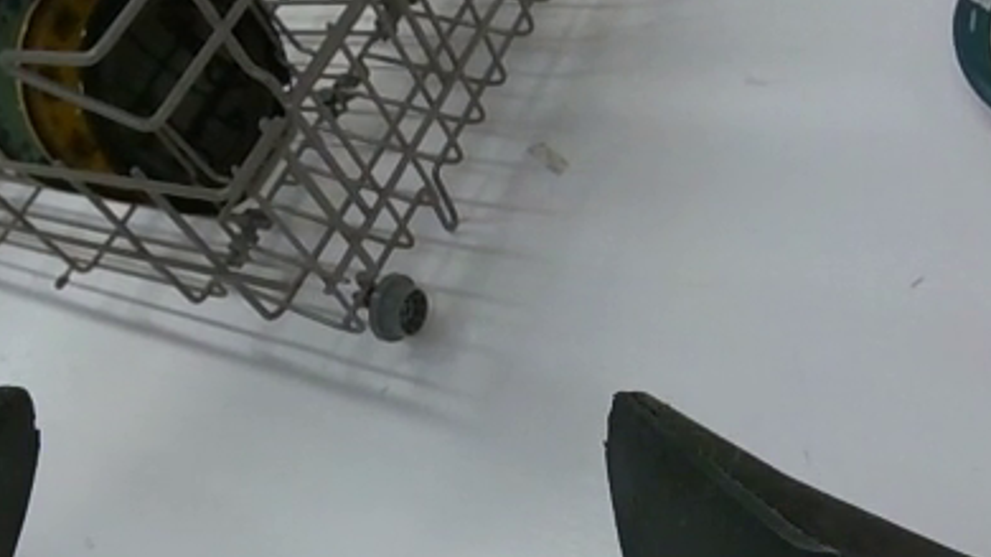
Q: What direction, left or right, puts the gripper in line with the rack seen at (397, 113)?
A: right
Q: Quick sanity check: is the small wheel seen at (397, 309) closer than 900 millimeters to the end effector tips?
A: yes
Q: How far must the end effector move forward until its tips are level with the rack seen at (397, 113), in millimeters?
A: 362 millimeters
